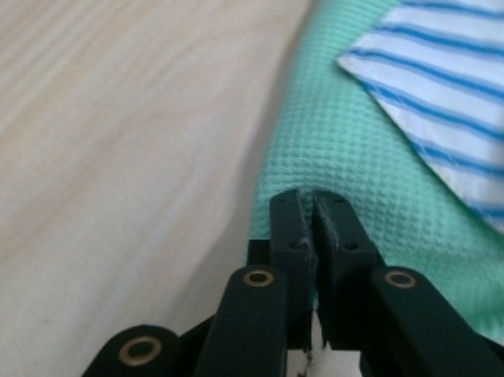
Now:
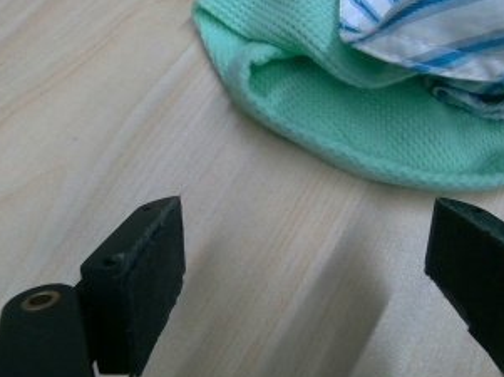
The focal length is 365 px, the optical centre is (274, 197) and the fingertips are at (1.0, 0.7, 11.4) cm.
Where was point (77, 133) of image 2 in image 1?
[51, 313]
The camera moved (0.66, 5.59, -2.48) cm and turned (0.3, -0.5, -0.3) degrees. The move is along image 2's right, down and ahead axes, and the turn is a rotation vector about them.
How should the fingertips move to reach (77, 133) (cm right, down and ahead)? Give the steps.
Same point in image 1: (51, 313)
Lens distortion: small
Without the rotation = (51, 313) rotated by (-0.3, 0.5, 0.3) degrees = (54, 313)
Parallax in y = 313 - 133 = 180 px
Pixels from centre = 313 - 197 = 116 px
Depth = (focal length * move down - pixels from centre * move ahead) / parallax = (365 * 5.59 - 116 * (-2.48)) / 180 = (2040.35 - (-287.68)) / 180 = 2328.03 / 180 = 12.9 cm
Right of the camera = (x - centre x) * depth / focal length = (77 - 274) * 12.9 / 365 = -7.0 cm
Down from the camera = (y - centre y) * depth / focal length = (133 - 197) * 12.9 / 365 = -2.3 cm
Offset = (right, down, depth) - fingertips = (-7.0, -2.3, 12.9) - (1.0, 0.7, 11.4) = (-8.0, -3.0, 1.5) cm
Is that point where the fingertips would close? no
